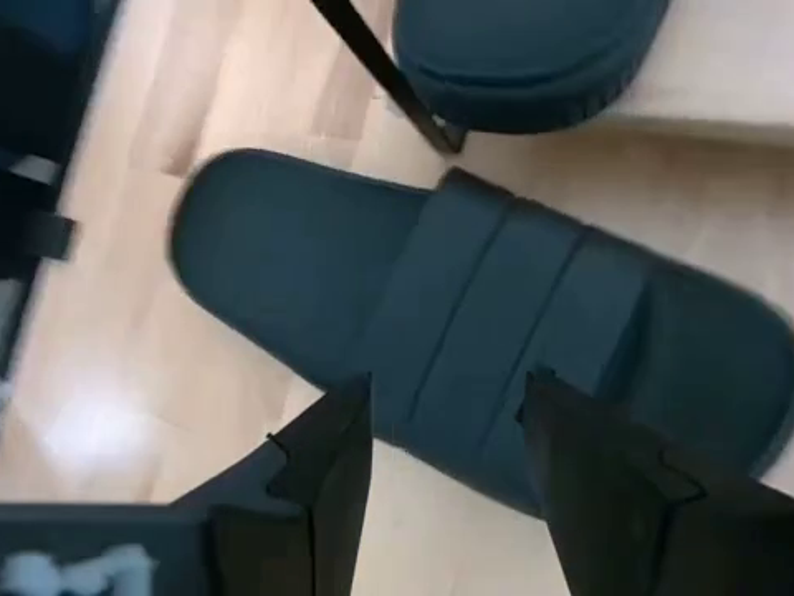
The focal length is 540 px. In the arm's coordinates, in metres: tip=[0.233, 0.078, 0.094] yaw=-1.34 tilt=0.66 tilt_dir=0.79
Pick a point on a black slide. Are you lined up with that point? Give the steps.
Black slide: at (437, 288)
Spot straight below the gripper: (505, 397)
Gap right in the image ≈ -0.021 m
Gap up in the image ≈ 0.036 m
Image right, in the arm's axes = (cos(yaw), sin(yaw)) = (cos(-1.34), sin(-1.34)) = (0.229, -0.973)
Image up, in the arm's axes = (-sin(yaw), cos(yaw)) = (0.973, 0.229)
Move = gap right * image right + gap up * image up = -0.021 * (0.229, -0.973) + 0.036 * (0.973, 0.229) = (0.030, 0.029) m
New position = tip + move = (0.233, 0.078) + (0.030, 0.029) = (0.263, 0.107) m
Length of the move = sqrt(0.030^2 + 0.029^2) = 0.042 m
Lined up (within 0.02 m)? 0.042 >= 0.02, so no
